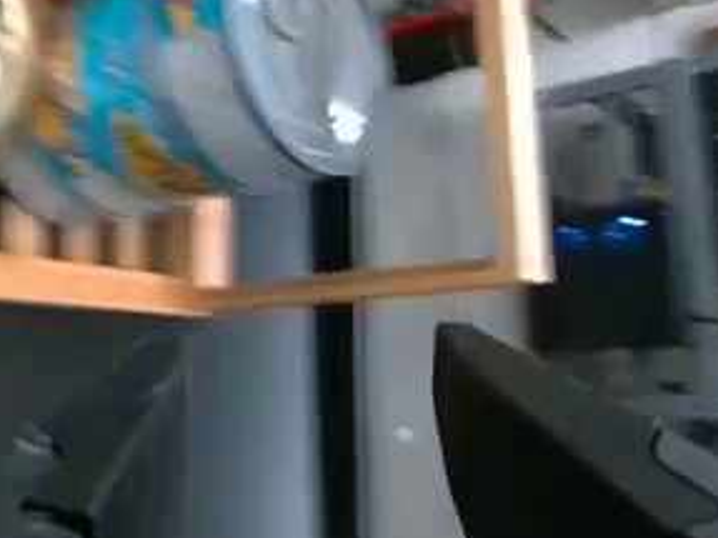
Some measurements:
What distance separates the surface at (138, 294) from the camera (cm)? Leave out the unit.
33.0
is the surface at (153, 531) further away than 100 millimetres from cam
No.
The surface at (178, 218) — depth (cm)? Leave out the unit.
36.0
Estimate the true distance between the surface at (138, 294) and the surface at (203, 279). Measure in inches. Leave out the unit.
1.6
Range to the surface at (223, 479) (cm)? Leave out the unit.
38.3
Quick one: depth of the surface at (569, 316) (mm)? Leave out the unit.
2913
